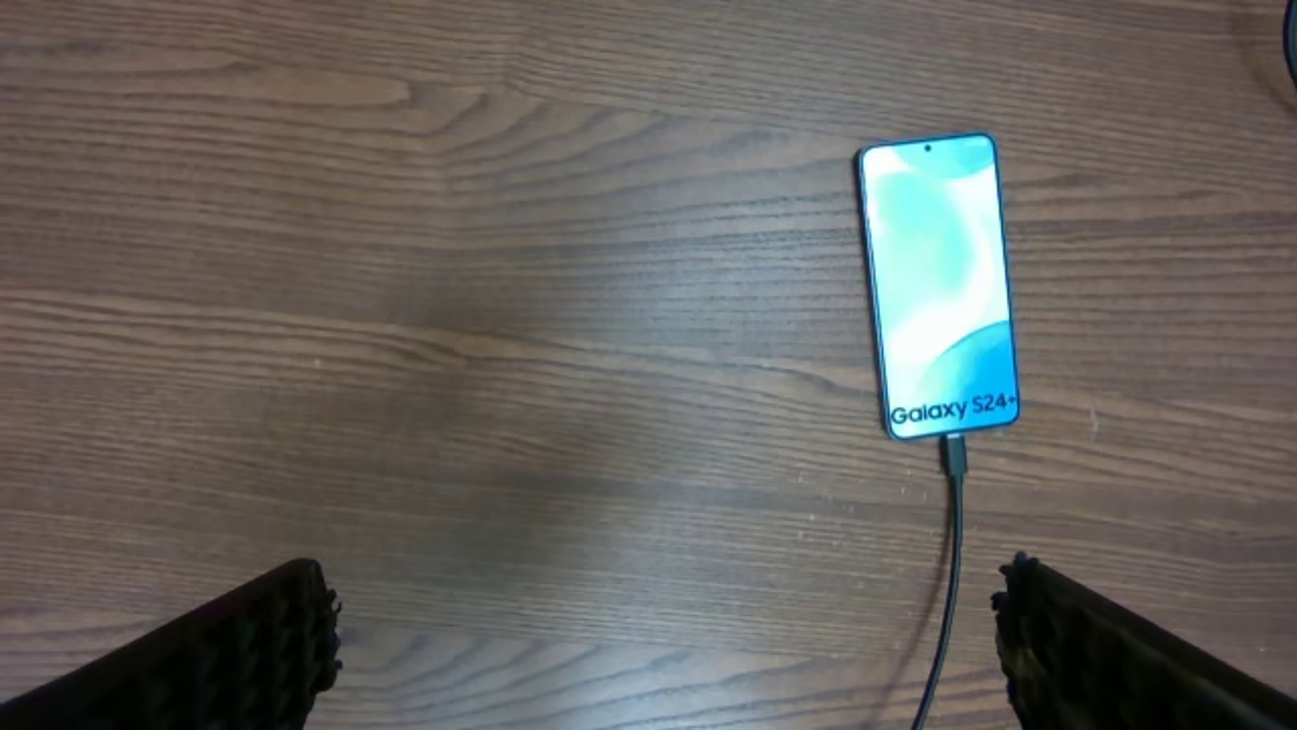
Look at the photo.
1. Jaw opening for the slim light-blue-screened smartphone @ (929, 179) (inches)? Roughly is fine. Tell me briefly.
I'd estimate 3 inches.
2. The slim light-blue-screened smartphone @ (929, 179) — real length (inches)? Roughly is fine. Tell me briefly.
It measures roughly 6 inches.
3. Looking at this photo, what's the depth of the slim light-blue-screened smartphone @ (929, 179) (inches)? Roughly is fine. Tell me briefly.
About 14 inches from the camera.
